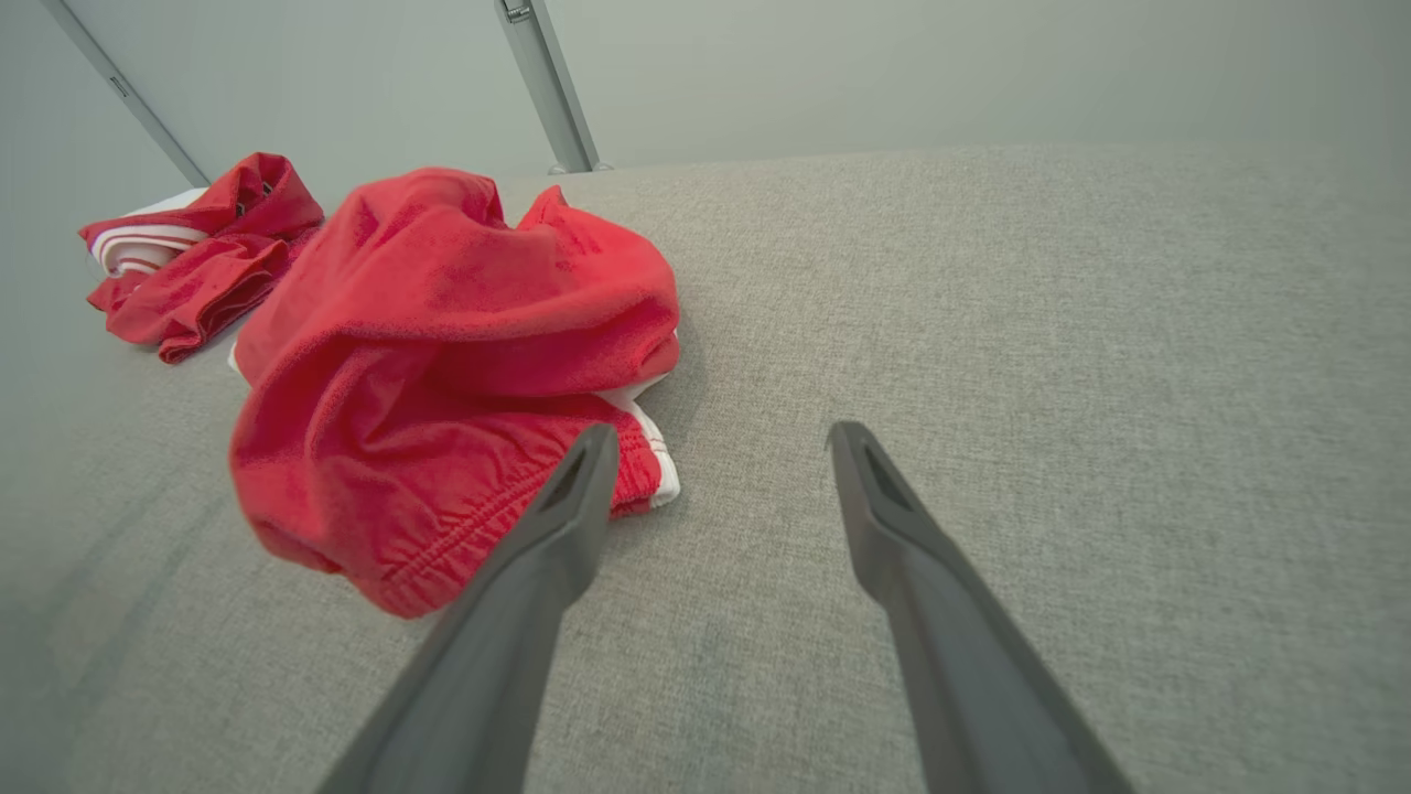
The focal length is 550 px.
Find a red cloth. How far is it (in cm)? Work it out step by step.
Position in the image: (198, 257)
Edge pixels: (105, 313), (298, 179)
Apparent size = sqrt((298 - 105)**2 + (313 - 179)**2) = 235 px
Actual size ~ 15.5 cm
Depth = focal length * actual size / apparent size = 550 * 15.5 / 235 = 36.3 cm
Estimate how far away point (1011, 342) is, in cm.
18.5
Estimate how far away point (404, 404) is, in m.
0.127
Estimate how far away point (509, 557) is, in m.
0.075
